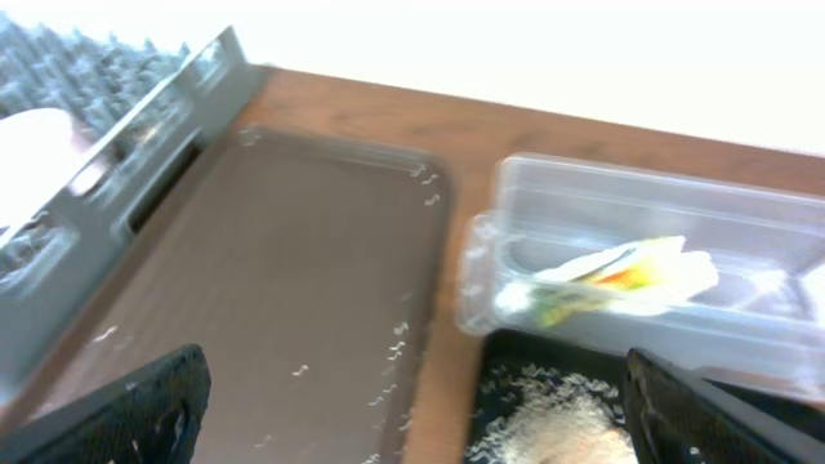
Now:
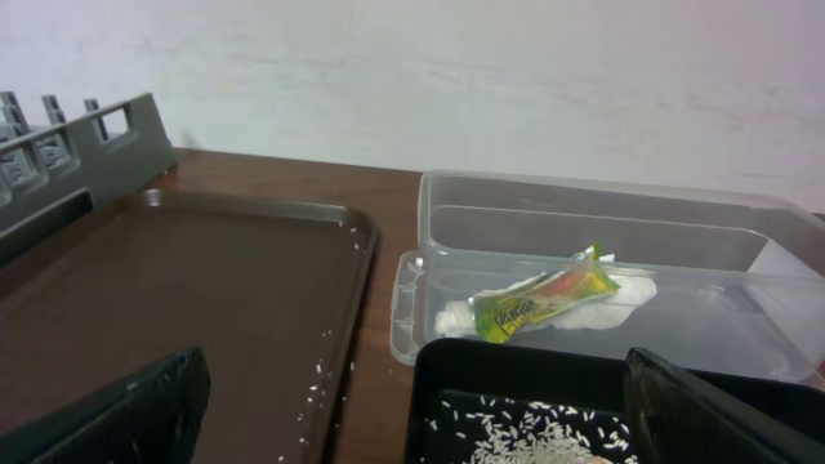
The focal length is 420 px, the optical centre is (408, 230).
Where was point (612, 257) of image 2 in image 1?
[682, 239]
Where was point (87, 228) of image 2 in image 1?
[202, 171]
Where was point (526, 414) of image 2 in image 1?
[565, 383]
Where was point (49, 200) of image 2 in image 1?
[171, 150]
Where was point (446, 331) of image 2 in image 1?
[508, 308]
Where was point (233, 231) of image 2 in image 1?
[323, 177]
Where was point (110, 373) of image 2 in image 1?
[249, 318]
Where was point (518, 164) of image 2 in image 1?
[605, 100]
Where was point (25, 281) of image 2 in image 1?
[169, 226]
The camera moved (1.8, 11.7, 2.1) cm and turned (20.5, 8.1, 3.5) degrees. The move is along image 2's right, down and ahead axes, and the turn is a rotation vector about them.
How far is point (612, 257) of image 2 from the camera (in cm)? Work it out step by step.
Same point in image 1: (682, 239)
Lens distortion: small
Corrected for the turn = (682, 239) rotated by (-20.5, -8.1, -3.5) degrees = (623, 375)
Parallax in y = 375 − 257 = 118 px
Pixels from centre = 375 − 230 = 145 px
Depth = (focal length × move down − pixels from centre × move ahead) ÷ parallax = (420 × 11.7 − 145 × 2.1) ÷ 118 = (4914 − 304.5) ÷ 118 = 4609.5 ÷ 118 = 39.1 cm
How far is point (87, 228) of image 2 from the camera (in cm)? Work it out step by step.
Same point in image 1: (202, 171)
Lens distortion: small
Corrected for the turn = (202, 171) rotated by (-20.5, -8.1, -3.5) degrees = (118, 341)
Parallax in y = 341 − 228 = 113 px
Pixels from centre = 341 − 230 = 111 px
Depth = (focal length × move down − pixels from centre × move ahead) ÷ parallax = (420 × 11.7 − 111 × 2.1) ÷ 113 = (4914 − 233.1) ÷ 113 = 4680.9 ÷ 113 = 41.4 cm
